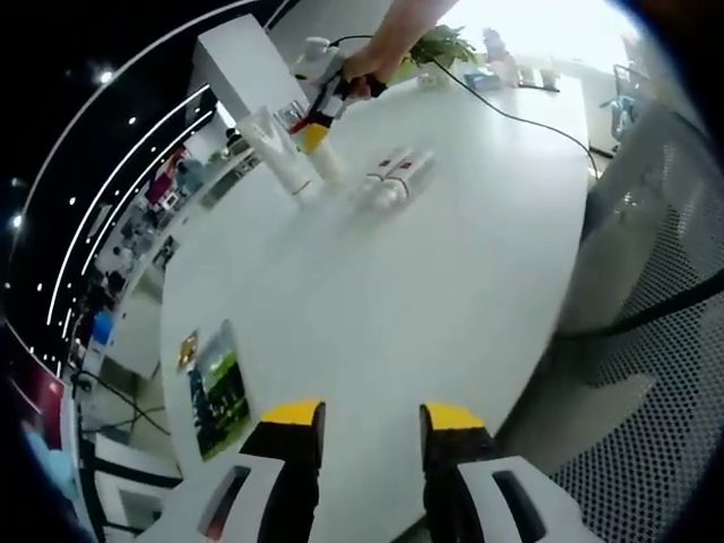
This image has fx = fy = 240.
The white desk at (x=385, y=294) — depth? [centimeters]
20.4 centimeters.
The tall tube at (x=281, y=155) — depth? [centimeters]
28.7 centimeters.
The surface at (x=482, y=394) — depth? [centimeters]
13.1 centimeters.
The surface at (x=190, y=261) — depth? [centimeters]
53.9 centimeters.
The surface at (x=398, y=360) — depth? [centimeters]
16.7 centimeters.
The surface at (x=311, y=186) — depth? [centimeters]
35.1 centimeters.
